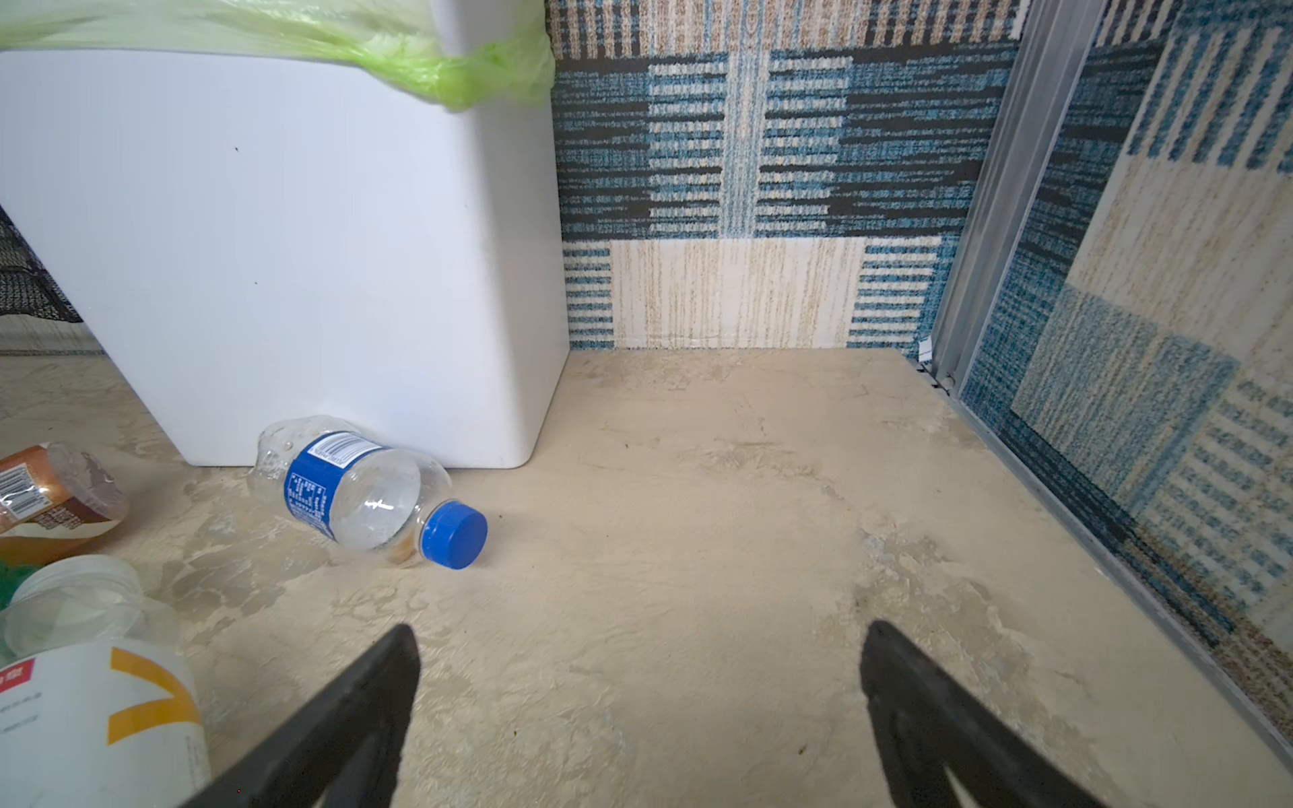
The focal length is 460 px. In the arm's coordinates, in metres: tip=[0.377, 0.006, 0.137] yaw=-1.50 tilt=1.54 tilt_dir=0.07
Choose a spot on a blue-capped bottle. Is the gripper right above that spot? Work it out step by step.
Blue-capped bottle: pixel (366, 492)
Spot straight below the gripper: below the image
Error right in the image ≈ -0.149 m
Error up in the image ≈ 0.141 m
Image right, in the arm's axes = (cos(yaw), sin(yaw)) = (cos(-1.50), sin(-1.50)) = (0.071, -0.997)
Image up, in the arm's axes = (-sin(yaw), cos(yaw)) = (0.997, 0.071)
Move = error right × image right + error up × image up = -0.149 × (0.071, -0.997) + 0.141 × (0.997, 0.071) = (0.130, 0.159) m
Goal = tip + move = (0.377, 0.006) + (0.130, 0.159) = (0.507, 0.165) m
Length of the move = √(0.130² + 0.159²) = 0.205 m
Lined up (within 0.02 m)? 0.205 ≥ 0.02, so no
